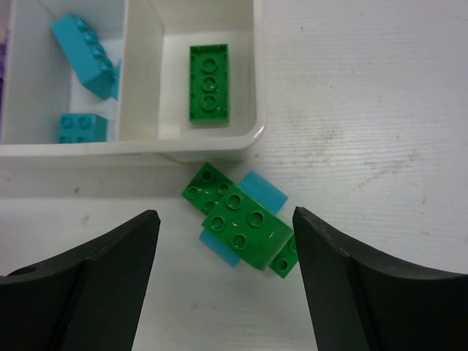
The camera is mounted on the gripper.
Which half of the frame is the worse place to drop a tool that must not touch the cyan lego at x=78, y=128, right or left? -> left
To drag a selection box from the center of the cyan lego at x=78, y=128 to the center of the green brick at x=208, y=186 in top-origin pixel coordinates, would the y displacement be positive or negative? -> positive
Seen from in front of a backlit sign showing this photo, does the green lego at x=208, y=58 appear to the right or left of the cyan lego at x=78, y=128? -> right
